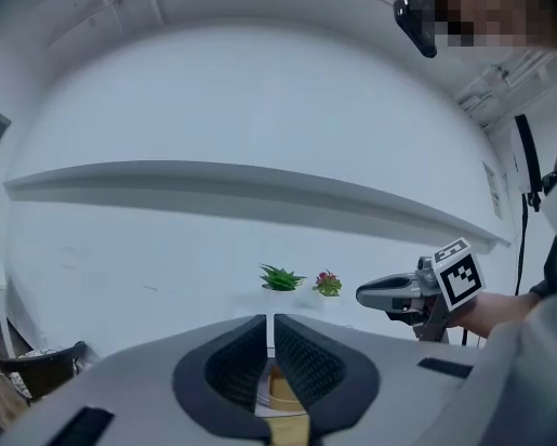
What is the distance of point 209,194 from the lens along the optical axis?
656mm

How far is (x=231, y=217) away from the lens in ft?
2.14

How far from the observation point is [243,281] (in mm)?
610

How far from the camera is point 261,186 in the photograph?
69.1 centimetres

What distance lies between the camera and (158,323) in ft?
1.69

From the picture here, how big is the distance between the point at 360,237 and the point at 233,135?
2.280 feet

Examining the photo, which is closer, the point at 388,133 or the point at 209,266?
the point at 209,266

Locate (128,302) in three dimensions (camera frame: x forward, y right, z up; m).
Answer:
(0.505, -0.657, -0.335)

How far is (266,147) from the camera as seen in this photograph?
1.836 feet

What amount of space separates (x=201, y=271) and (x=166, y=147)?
494 millimetres

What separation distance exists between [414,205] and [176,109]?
1.16 metres

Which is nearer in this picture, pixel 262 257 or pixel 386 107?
pixel 262 257

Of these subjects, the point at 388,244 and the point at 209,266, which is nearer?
the point at 209,266

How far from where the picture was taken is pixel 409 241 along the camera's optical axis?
77.7 cm

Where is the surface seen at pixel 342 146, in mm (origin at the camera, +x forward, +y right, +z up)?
(611, 256, 309)

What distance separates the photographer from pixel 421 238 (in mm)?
799

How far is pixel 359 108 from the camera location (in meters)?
0.69

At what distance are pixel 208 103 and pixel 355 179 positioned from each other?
66.9 cm

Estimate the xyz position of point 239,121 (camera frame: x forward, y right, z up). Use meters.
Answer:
(0.571, -0.146, 0.391)

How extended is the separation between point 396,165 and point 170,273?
1.09m

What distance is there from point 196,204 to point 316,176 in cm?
49.0
